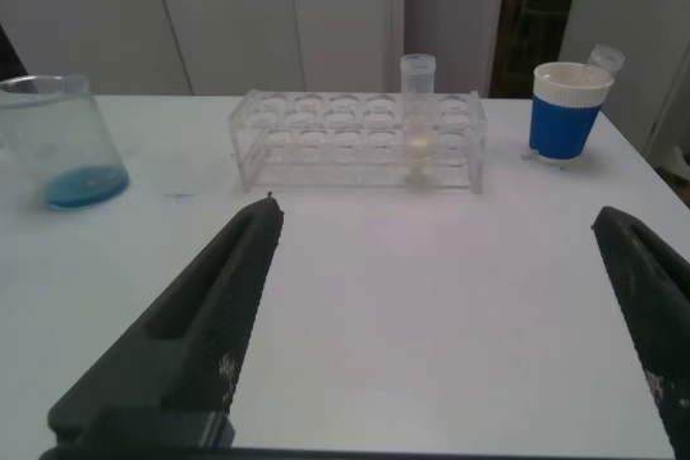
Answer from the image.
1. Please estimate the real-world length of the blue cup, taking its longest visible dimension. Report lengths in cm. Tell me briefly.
About 10.2 cm, I think.
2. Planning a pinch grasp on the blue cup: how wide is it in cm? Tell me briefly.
Around 6.1 cm across.
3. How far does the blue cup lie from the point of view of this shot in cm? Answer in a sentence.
It's about 43.5 cm away.
